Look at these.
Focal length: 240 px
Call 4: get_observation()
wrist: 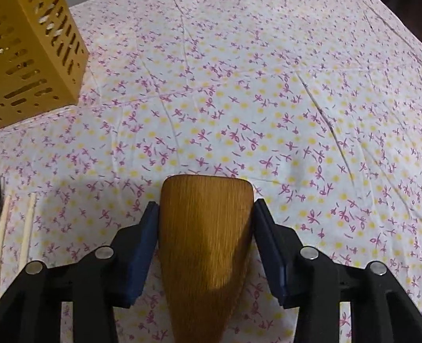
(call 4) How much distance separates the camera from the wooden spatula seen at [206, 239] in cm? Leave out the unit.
11
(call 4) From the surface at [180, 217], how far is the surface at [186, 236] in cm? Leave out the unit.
1
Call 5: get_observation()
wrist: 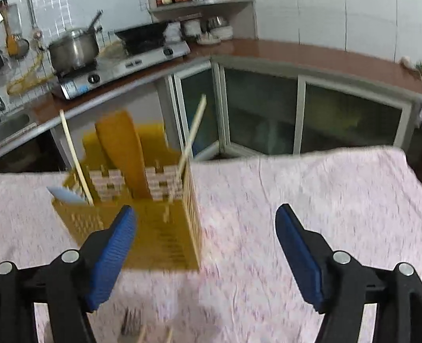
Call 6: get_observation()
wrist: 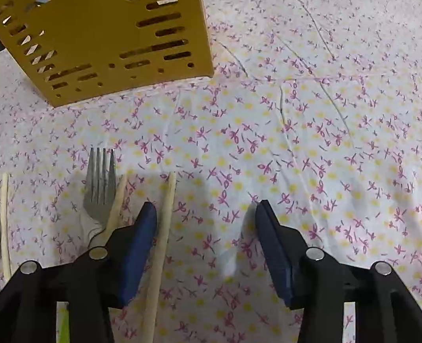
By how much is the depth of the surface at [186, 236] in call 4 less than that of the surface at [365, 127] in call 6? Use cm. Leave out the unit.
2
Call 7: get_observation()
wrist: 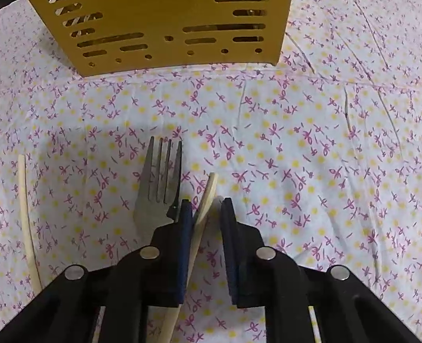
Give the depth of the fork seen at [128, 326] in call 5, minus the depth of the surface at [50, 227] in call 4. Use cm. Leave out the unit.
10
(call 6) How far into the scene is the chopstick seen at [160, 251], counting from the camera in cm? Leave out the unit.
12
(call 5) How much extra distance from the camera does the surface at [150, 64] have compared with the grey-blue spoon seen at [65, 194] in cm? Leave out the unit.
83
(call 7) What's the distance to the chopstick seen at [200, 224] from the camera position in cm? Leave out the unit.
13
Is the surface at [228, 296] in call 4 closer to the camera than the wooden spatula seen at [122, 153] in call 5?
yep
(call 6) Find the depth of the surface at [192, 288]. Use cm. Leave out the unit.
11
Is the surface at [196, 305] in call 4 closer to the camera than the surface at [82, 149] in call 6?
yep
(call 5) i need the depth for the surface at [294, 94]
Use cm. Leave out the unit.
106
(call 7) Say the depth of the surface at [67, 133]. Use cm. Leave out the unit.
14
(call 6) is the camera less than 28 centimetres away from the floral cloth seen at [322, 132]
yep
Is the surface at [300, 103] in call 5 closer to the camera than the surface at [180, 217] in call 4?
nope
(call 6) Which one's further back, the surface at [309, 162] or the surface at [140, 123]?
surface at [140, 123]
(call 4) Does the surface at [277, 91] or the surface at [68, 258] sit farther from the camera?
surface at [277, 91]
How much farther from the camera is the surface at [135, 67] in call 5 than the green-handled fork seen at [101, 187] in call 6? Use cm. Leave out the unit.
86
